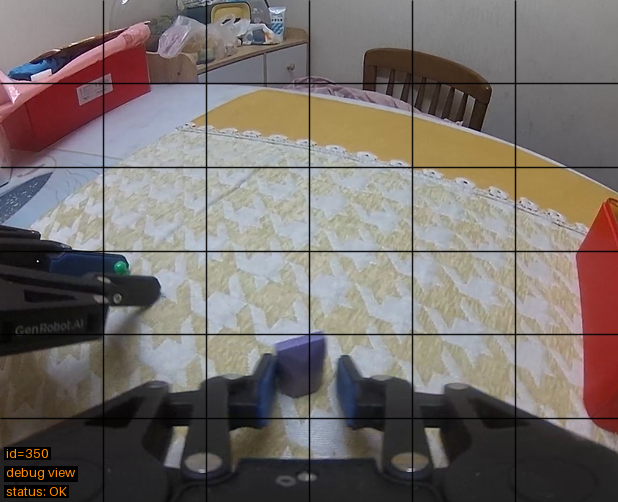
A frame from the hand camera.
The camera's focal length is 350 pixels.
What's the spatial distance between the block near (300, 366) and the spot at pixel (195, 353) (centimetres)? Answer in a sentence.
The block near (300, 366) and the spot at pixel (195, 353) sit about 7.2 cm from each other.
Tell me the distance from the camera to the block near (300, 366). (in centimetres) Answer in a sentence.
The depth of the block near (300, 366) is 13.6 cm.
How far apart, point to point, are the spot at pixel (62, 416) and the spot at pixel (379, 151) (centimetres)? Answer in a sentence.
The distance of the spot at pixel (62, 416) from the spot at pixel (379, 151) is about 37.1 cm.
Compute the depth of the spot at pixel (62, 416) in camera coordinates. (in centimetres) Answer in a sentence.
The camera sees the spot at pixel (62, 416) at a depth of 13.8 cm.
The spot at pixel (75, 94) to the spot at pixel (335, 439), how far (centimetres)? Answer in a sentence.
A straight line from the spot at pixel (75, 94) to the spot at pixel (335, 439) would be 63.2 cm long.
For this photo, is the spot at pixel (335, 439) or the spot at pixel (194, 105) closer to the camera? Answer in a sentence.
Looking at the spot at pixel (335, 439) and the spot at pixel (194, 105), the camera sits closer to the spot at pixel (335, 439).
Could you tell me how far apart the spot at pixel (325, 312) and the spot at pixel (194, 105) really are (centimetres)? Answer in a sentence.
The 3D distance between the spot at pixel (325, 312) and the spot at pixel (194, 105) comes to 46.2 cm.
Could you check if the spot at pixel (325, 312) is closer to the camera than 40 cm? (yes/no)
Yes.
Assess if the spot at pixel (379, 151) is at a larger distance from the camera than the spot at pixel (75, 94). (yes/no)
No.
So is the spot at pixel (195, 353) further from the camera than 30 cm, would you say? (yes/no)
No.
